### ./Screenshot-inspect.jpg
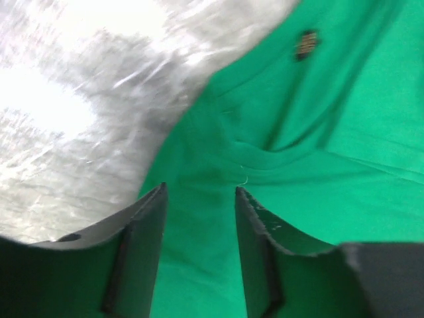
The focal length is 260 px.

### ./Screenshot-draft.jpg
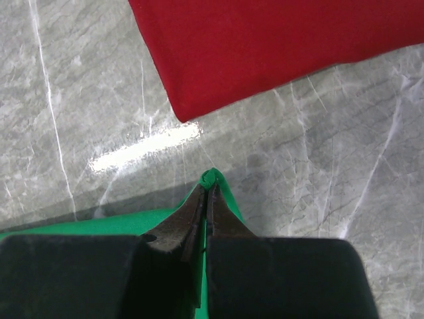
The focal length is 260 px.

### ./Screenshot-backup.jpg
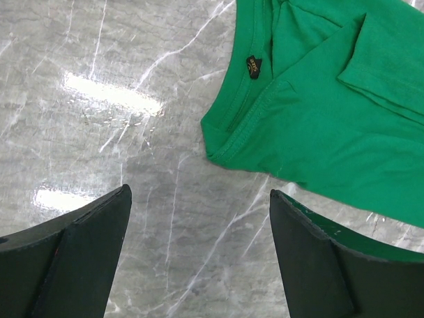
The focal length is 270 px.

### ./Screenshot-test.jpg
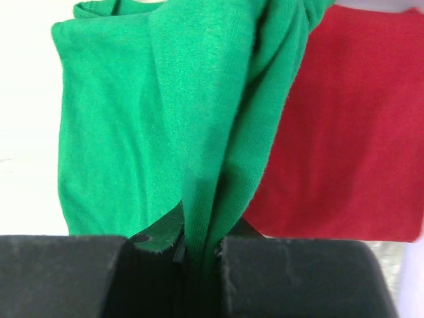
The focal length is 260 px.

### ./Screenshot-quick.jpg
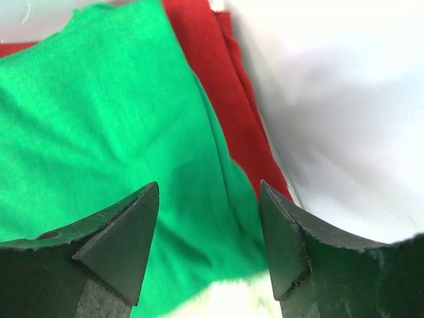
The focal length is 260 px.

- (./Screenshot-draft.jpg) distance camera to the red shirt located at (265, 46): 17 cm
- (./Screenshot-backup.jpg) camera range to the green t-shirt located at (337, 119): 26 cm
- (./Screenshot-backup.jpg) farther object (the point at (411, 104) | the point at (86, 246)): The point at (411, 104)
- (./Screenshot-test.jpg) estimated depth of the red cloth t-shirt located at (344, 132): 23 cm
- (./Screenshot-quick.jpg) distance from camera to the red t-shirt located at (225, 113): 22 cm
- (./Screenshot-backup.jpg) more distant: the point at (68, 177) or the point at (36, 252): The point at (68, 177)
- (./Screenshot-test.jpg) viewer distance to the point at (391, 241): 26 cm
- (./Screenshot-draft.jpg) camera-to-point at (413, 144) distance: 19 cm
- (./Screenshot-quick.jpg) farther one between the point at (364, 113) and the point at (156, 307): The point at (156, 307)
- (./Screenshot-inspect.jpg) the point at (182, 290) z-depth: 22 cm
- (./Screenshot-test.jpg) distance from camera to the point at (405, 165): 24 cm
